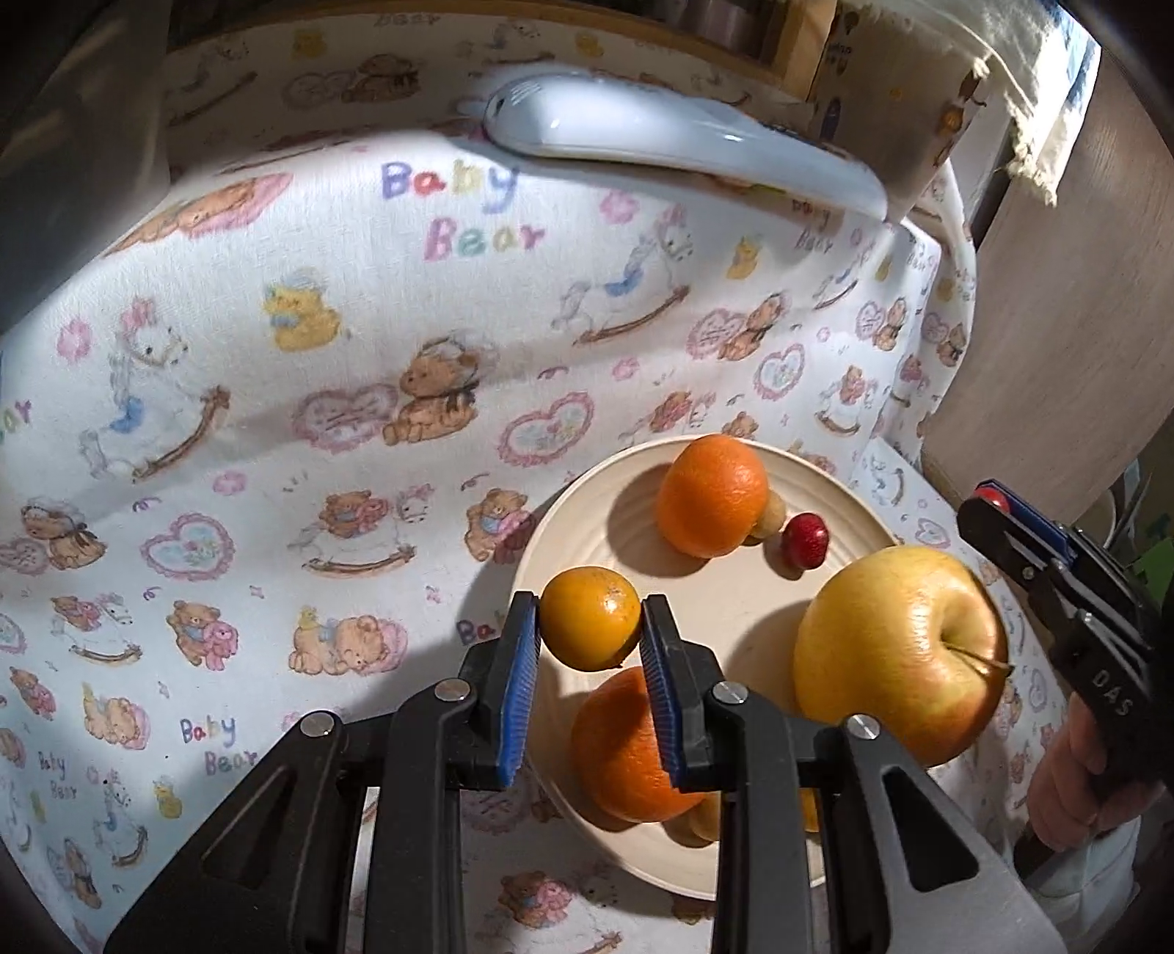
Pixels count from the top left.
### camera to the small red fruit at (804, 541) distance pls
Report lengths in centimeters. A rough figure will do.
19 centimeters

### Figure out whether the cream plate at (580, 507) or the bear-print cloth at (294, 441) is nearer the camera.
the bear-print cloth

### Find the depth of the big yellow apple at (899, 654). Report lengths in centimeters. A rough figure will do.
10 centimeters

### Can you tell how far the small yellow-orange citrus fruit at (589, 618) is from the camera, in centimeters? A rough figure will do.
11 centimeters

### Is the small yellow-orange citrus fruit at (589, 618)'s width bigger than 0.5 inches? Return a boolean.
true

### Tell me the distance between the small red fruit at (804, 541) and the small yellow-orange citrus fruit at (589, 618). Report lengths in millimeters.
127 millimeters

